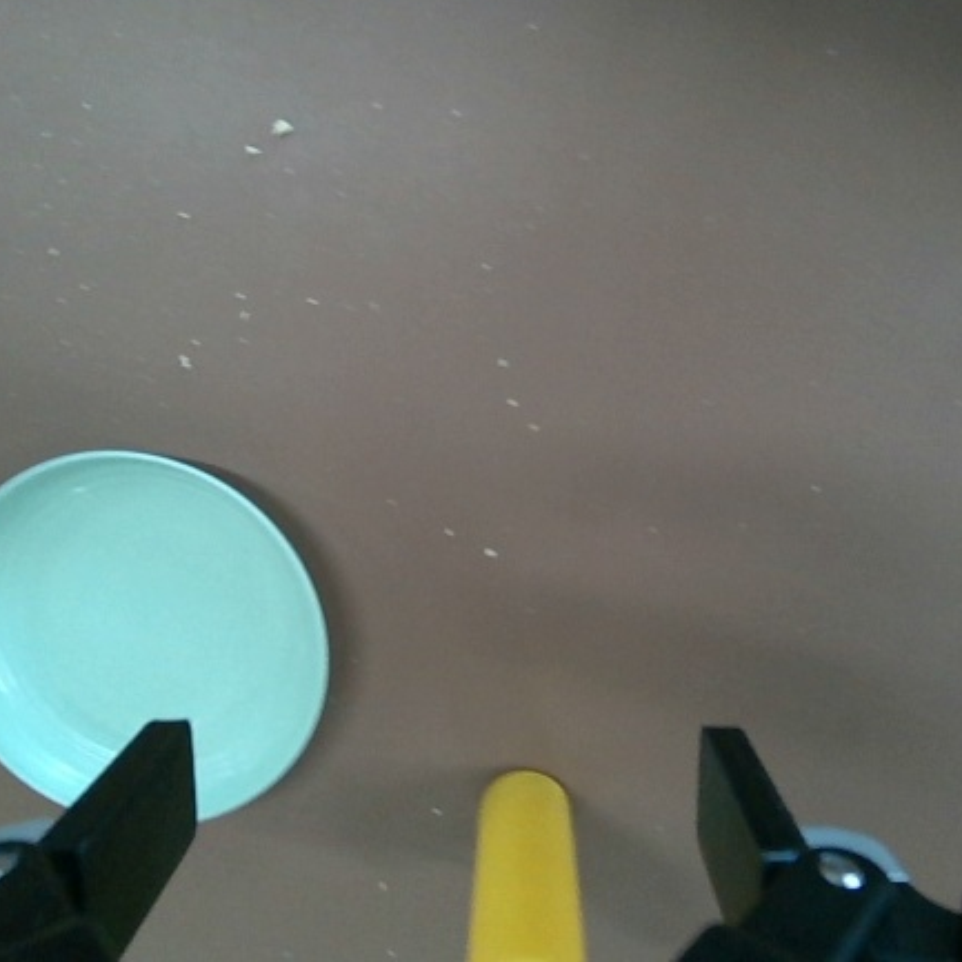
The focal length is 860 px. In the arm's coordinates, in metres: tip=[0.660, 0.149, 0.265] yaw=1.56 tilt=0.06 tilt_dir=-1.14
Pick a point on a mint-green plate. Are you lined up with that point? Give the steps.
Mint-green plate: at (118, 594)
Spot straight below the gripper: (516, 476)
Offset right in the picture ≈ -0.207 m
Offset up in the picture ≈ -0.062 m
Picture right, in the arm's axes = (cos(yaw), sin(yaw)) = (cos(1.56), sin(1.56)) = (0.011, 1.000)
Picture up, in the arm's axes = (-sin(yaw), cos(yaw)) = (-1.000, 0.011)
Move = offset right × picture right + offset up × picture up = -0.207 × (0.011, 1.000) + (-0.062) × (-1.000, 0.011) = (0.060, -0.208) m
New position = tip + move = (0.660, 0.149) + (0.060, -0.208) = (0.720, -0.059) m
Distance to move = √(0.060² + (-0.208)²) = 0.216 m
Lined up (within 0.02 m)? 0.216 ≥ 0.02, so no
